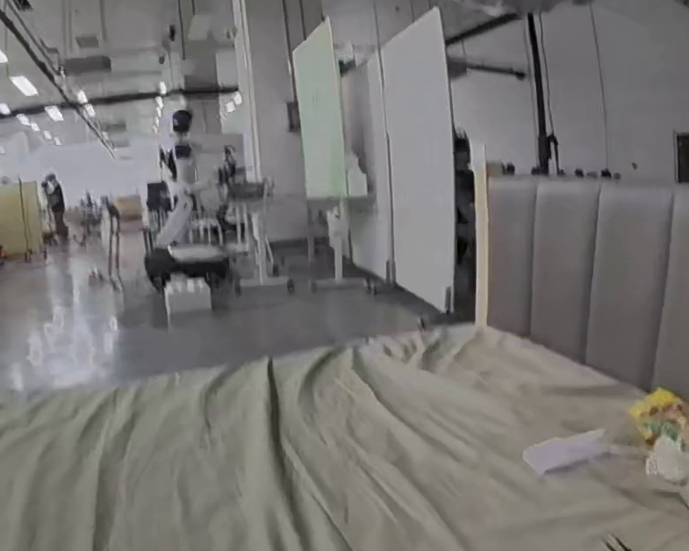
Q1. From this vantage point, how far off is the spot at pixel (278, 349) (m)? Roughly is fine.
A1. 2.6 meters

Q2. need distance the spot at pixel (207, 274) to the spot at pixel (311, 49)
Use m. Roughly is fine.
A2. 2.1 meters

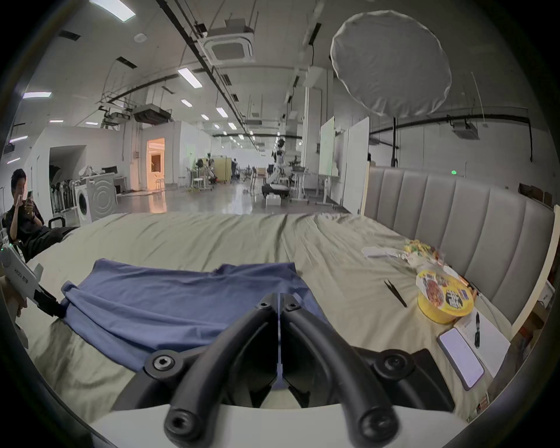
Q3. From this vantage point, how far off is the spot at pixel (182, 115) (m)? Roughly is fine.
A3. 5.7 meters

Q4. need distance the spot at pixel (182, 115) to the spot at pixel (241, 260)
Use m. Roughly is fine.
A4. 8.5 meters

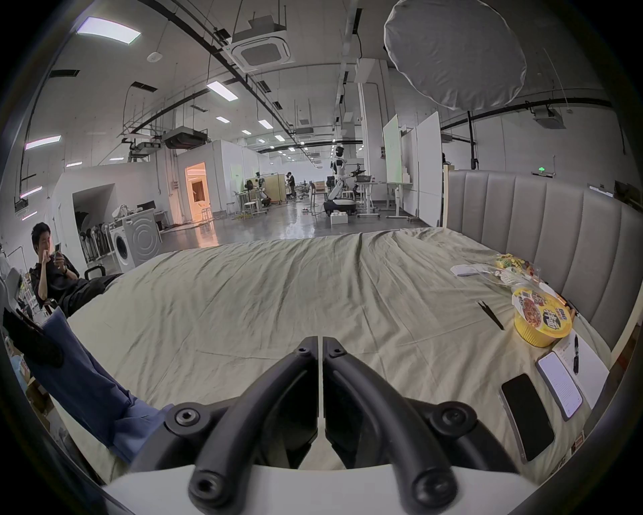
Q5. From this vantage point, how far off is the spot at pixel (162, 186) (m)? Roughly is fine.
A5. 5.3 meters

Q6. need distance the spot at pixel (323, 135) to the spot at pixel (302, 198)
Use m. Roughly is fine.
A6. 2.9 meters

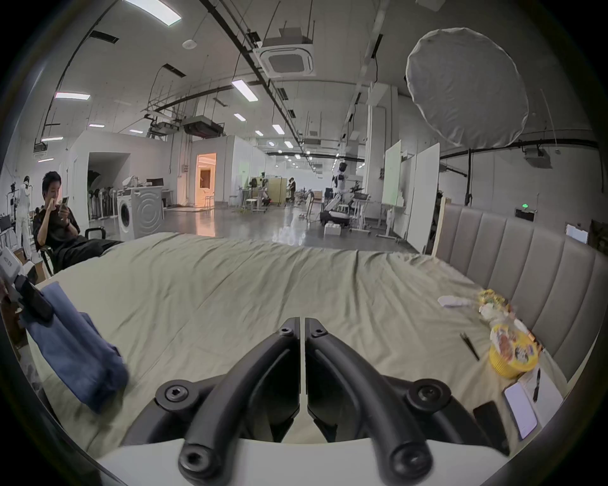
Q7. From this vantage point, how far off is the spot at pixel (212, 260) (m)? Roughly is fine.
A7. 0.7 meters

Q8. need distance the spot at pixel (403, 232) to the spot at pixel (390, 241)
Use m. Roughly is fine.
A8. 0.4 meters

